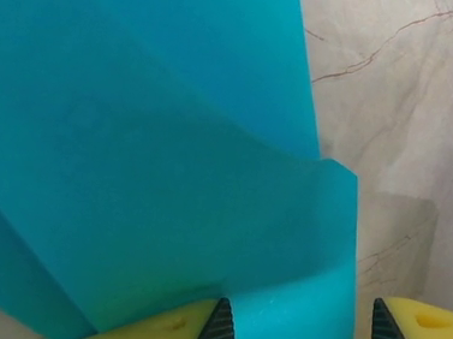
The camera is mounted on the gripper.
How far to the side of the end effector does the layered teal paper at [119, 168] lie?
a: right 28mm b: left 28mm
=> b
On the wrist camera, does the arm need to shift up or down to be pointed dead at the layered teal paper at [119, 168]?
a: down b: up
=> b
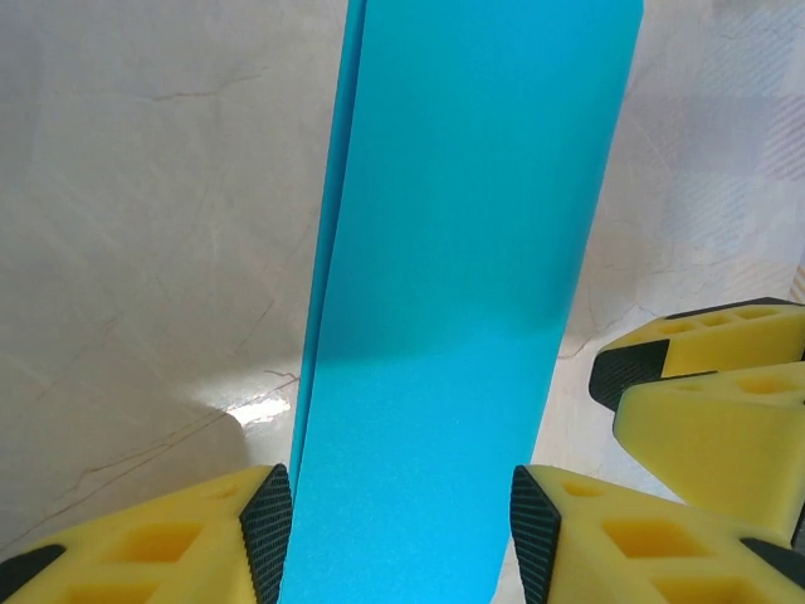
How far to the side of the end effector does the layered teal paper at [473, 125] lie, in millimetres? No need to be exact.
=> right 17mm
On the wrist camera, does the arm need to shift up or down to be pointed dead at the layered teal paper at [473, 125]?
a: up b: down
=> a
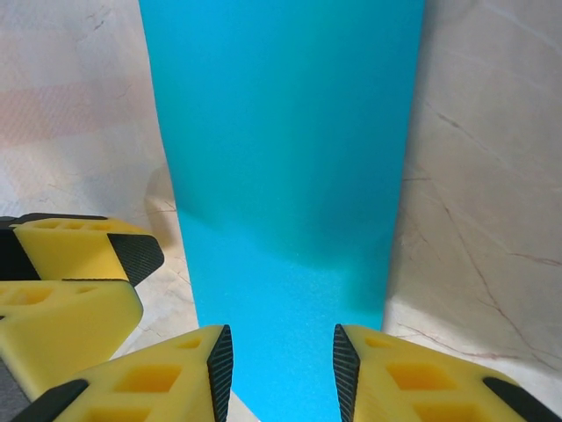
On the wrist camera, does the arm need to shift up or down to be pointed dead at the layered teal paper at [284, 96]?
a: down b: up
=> b
